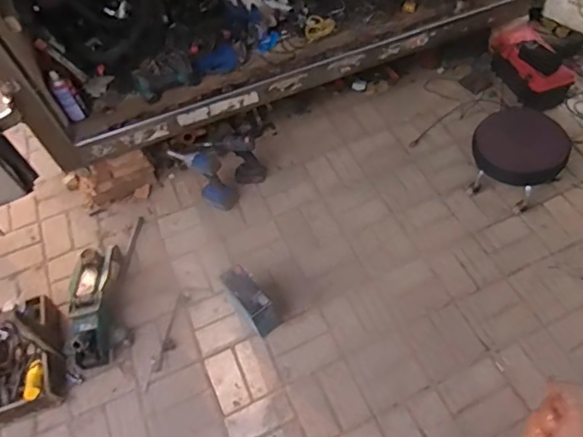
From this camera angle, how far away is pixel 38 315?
5.345 feet

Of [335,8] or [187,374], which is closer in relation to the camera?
[187,374]

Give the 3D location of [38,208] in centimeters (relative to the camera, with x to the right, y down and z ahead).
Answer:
(-92.2, -3.5, 197.1)

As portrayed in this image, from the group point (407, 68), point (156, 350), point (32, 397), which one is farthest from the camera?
point (407, 68)

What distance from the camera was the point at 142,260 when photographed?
5.857 ft

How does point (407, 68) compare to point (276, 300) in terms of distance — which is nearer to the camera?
point (276, 300)

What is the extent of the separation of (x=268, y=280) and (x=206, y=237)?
0.966 feet

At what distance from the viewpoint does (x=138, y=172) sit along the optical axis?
1.900 m

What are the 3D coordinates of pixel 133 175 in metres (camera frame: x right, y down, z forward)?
(-0.564, -0.156, 1.900)

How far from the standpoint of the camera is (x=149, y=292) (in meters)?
1.697

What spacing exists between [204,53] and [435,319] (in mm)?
1244

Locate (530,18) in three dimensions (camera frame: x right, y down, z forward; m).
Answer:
(1.008, -0.842, 1.990)

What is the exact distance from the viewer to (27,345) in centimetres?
156.6

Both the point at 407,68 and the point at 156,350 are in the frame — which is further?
the point at 407,68

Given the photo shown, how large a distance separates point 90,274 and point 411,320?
1.026 meters

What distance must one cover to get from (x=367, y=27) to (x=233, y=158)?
27.54 inches

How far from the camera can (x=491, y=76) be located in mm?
1958

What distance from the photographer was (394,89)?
210.6cm

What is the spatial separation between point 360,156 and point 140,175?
0.824 m

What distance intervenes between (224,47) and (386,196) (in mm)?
807

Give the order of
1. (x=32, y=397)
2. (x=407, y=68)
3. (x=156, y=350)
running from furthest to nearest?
(x=407, y=68), (x=156, y=350), (x=32, y=397)

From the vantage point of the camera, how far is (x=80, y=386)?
1536mm

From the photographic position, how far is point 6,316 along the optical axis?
1400mm
